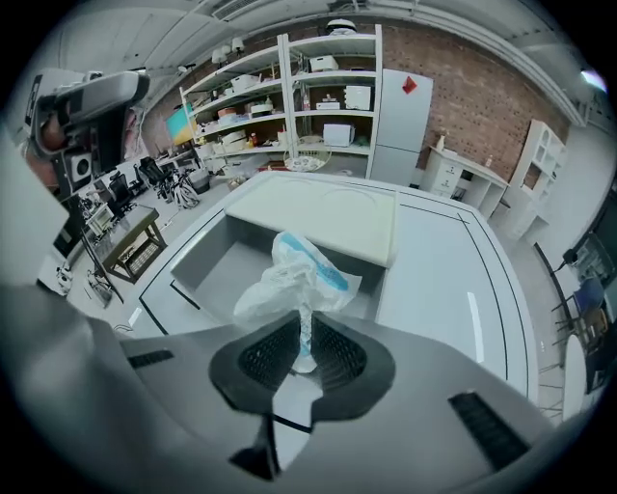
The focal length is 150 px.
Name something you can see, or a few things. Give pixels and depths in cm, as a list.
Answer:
- lid [319, 213]: 18.6 cm

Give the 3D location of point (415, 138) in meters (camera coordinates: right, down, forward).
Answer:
(1.201, -1.151, 1.187)

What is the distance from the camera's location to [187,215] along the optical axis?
6.357 ft

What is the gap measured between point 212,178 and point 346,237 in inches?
152.36

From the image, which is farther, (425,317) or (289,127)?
(289,127)

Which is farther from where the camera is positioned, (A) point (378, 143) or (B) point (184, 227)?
(B) point (184, 227)

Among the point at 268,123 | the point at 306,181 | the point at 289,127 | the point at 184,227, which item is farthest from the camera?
the point at 268,123

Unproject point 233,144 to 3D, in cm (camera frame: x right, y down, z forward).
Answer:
(-116.5, -155.2, 190.9)

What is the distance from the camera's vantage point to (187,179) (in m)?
2.205

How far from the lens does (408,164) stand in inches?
55.96

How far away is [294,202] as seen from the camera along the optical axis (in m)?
0.211

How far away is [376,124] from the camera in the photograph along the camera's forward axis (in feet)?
3.975

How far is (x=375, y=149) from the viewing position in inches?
57.26

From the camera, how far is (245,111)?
5.729ft

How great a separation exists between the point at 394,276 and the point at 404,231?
0.397 feet

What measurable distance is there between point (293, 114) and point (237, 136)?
107.4 centimetres

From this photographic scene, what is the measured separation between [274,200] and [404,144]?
1.884 metres

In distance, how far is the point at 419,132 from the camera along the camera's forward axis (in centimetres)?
112.4
